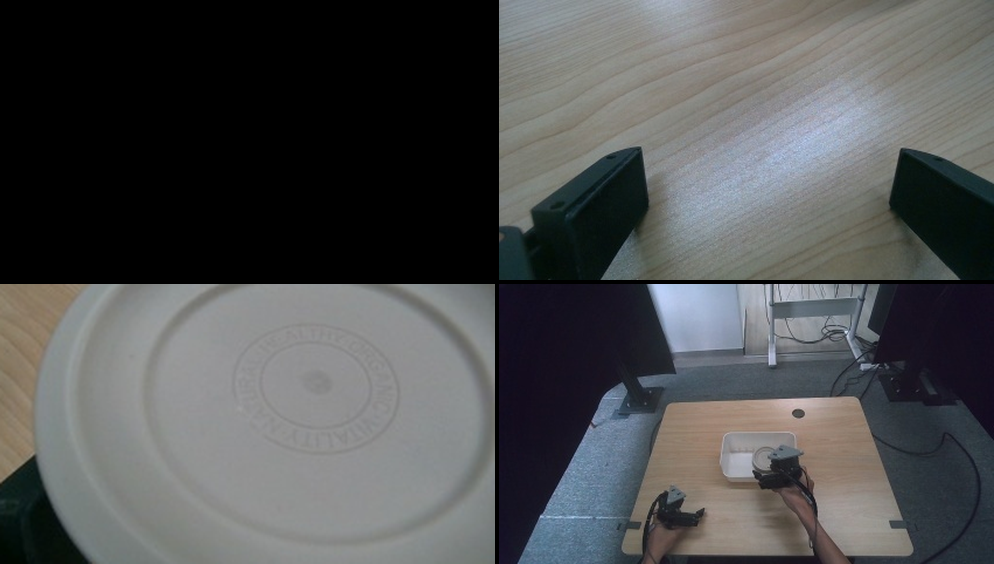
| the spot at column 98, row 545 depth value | 5.7 cm |
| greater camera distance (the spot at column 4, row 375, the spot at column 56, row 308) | the spot at column 56, row 308 |
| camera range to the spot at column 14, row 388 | 27.5 cm |
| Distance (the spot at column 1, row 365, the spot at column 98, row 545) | 28.1 cm |
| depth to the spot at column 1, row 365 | 28.8 cm |
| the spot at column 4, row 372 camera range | 28.4 cm |
